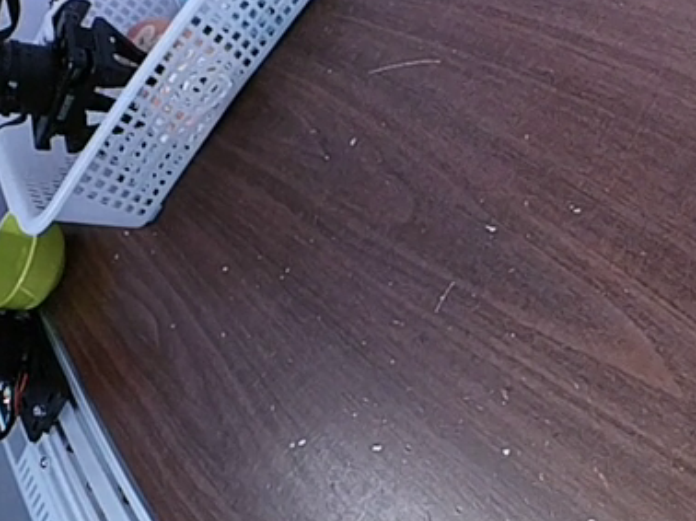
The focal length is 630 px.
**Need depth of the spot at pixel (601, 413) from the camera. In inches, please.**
It's 10.4 inches away.

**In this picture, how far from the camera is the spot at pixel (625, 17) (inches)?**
About 12.4 inches.

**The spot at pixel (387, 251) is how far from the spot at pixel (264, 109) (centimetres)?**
Roughly 17.7 centimetres in a straight line.

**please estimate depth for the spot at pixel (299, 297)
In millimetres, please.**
That's 387 millimetres.

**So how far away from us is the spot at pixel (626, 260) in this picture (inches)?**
About 11.0 inches from the camera.

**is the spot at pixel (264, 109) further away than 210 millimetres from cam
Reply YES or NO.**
YES.

